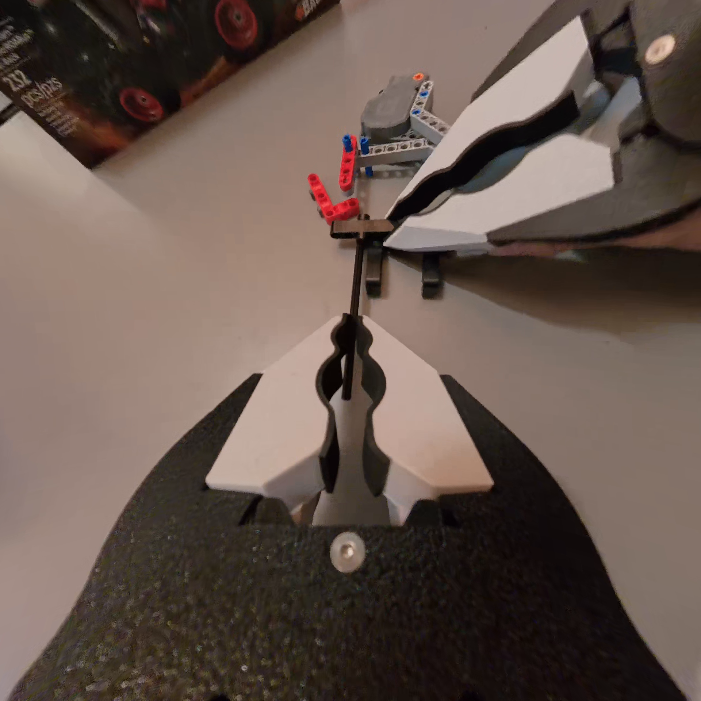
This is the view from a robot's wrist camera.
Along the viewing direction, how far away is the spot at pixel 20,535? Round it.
16 centimetres
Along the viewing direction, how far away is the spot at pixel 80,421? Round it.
17 centimetres
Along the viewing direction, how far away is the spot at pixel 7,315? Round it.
20 centimetres
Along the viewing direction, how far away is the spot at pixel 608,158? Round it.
9 centimetres
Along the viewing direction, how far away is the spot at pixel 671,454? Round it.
13 centimetres
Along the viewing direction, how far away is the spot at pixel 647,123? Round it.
9 centimetres
